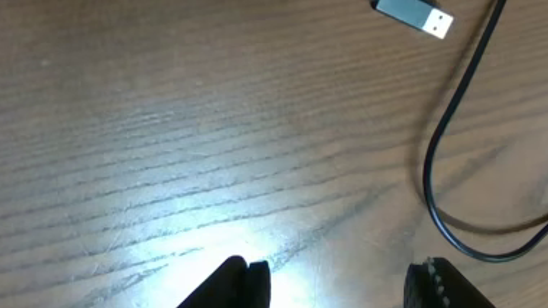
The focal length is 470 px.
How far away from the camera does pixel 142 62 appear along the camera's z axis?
202 mm

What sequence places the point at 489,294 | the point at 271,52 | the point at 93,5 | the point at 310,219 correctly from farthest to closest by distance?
the point at 489,294 > the point at 310,219 > the point at 271,52 > the point at 93,5

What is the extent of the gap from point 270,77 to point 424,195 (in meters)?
0.106

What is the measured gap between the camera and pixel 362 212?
0.246m

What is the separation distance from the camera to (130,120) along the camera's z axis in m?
0.207

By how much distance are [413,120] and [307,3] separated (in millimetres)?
83

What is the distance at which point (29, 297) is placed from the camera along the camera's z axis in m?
0.214

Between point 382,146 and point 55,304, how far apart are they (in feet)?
0.540

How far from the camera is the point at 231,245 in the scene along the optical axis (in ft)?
0.758

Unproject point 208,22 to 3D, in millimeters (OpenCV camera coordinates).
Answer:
(-28, -57, 205)

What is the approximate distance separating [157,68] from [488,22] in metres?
0.174

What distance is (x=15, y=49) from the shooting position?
190 millimetres

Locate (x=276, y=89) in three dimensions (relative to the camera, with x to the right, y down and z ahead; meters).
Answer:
(0.001, -0.030, 0.219)

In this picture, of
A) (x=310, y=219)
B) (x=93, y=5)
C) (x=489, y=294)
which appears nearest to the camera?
(x=93, y=5)

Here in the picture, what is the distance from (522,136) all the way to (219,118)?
18.0 cm

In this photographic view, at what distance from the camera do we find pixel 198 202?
223 millimetres

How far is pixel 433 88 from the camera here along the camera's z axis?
241 mm

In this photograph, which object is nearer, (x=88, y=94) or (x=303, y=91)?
(x=88, y=94)

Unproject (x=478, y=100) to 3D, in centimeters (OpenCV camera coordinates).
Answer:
(11.5, -3.0, 25.0)

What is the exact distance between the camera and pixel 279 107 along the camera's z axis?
22.2cm

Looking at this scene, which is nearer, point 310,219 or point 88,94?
point 88,94

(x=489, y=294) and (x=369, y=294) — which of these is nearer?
(x=369, y=294)

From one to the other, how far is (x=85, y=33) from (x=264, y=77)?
0.245ft
